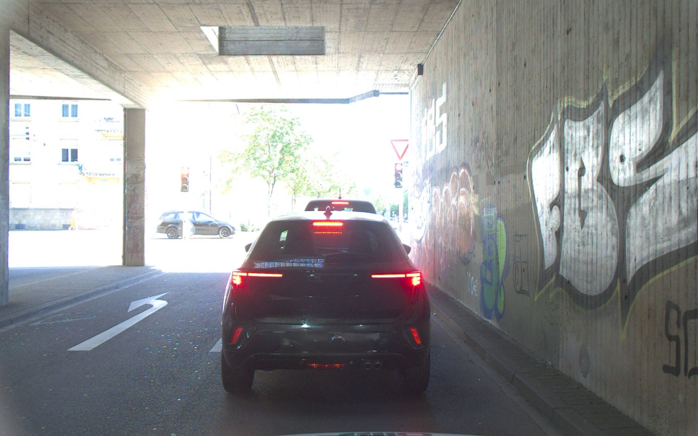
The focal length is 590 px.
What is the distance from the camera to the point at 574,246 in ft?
17.6

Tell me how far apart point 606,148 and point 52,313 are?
796cm

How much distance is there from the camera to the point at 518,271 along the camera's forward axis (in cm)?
692

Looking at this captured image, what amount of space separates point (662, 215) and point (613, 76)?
1.26 m

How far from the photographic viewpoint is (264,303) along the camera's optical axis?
4665 millimetres

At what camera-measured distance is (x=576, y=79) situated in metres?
5.35

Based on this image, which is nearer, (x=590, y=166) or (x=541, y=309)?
(x=590, y=166)

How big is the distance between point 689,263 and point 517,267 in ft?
11.2

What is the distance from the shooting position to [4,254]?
8.72m

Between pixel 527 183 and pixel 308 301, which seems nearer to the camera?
pixel 308 301

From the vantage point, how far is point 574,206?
17.8ft

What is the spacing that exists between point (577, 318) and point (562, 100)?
6.51 ft

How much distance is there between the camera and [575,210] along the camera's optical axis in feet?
17.5

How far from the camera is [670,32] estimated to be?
389 cm

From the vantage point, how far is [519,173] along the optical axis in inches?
274

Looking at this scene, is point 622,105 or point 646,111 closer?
point 646,111

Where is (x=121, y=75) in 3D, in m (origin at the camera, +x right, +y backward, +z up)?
(-5.46, -13.76, 3.11)

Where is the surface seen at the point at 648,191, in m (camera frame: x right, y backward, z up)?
(2.05, -4.10, 0.15)

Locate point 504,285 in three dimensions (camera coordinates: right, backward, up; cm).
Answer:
(191, -752, -86)

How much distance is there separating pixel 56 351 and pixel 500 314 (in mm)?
5256

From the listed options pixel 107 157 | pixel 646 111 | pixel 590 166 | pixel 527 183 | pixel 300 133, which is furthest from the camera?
pixel 300 133

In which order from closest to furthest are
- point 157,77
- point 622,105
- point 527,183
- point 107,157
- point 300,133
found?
point 622,105
point 527,183
point 157,77
point 107,157
point 300,133

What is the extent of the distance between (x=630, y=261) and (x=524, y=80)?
2.95 metres
